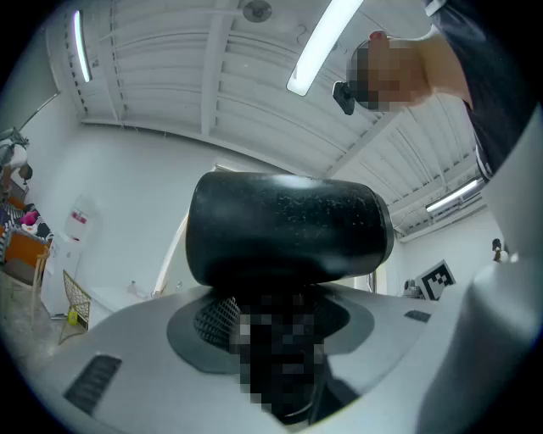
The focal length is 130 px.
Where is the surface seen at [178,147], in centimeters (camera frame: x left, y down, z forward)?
(135.1, -101.3, 149.0)

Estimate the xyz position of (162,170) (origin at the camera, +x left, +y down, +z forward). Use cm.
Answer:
(138.5, -58.2, 128.8)

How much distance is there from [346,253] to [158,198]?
172.7cm

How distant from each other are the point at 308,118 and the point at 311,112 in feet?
0.283

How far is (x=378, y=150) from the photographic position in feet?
4.717

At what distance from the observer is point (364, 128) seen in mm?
1253

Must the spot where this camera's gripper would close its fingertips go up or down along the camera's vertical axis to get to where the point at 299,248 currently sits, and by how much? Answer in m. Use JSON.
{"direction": "up", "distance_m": 0.035}

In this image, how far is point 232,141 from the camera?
1.605 metres

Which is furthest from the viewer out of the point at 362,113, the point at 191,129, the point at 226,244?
the point at 191,129

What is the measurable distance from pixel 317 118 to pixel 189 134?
1.732 m

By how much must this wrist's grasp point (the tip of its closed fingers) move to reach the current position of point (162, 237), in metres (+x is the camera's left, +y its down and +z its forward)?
(1.102, 0.161, 0.941)

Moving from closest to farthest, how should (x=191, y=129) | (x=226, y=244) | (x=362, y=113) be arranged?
(x=226, y=244)
(x=362, y=113)
(x=191, y=129)

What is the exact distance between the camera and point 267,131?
1575mm

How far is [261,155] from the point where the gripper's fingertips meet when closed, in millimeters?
1867

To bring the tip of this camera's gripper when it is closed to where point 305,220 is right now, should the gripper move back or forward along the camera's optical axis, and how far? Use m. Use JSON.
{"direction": "back", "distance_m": 0.037}

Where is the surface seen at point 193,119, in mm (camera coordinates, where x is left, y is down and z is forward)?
(1144, -1412, 1432)

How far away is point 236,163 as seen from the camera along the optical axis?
1.742 meters

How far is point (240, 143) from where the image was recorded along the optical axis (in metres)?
1.646

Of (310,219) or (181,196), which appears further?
(181,196)

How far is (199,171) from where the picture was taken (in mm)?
1481

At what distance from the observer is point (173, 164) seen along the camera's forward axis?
1.374 m

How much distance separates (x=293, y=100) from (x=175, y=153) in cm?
169.0

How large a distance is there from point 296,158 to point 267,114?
786 mm

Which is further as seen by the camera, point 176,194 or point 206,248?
point 176,194

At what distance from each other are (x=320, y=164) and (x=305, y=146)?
40.6 centimetres

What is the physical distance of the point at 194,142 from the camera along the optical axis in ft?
5.298
